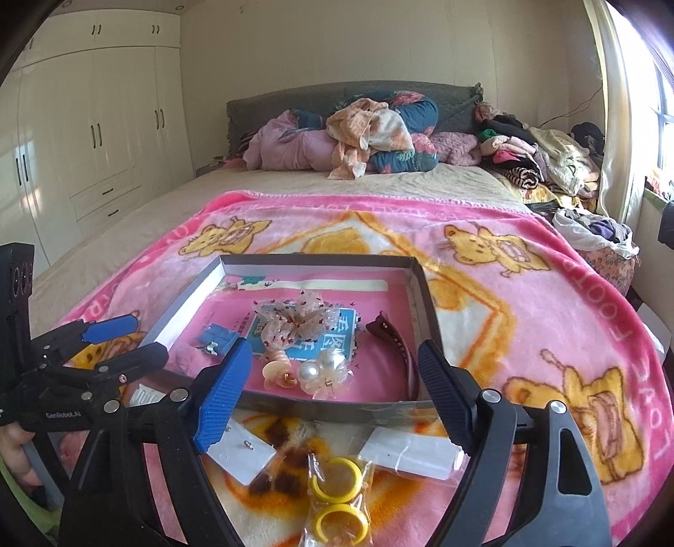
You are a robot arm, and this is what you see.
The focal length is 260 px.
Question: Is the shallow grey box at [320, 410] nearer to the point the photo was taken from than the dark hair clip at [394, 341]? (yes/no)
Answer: Yes

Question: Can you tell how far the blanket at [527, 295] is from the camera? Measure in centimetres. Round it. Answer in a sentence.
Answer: The range from the camera to the blanket at [527, 295] is 31cm.

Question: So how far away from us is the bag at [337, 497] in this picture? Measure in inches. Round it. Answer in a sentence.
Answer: The range from the camera to the bag at [337, 497] is 5in.

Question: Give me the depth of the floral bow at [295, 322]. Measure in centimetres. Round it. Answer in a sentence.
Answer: The range from the camera to the floral bow at [295, 322] is 26cm.

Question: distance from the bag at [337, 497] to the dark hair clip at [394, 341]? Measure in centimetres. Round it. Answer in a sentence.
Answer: Measured point to point, the bag at [337, 497] and the dark hair clip at [394, 341] are 15cm apart.

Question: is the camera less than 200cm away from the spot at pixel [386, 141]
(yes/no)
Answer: Yes

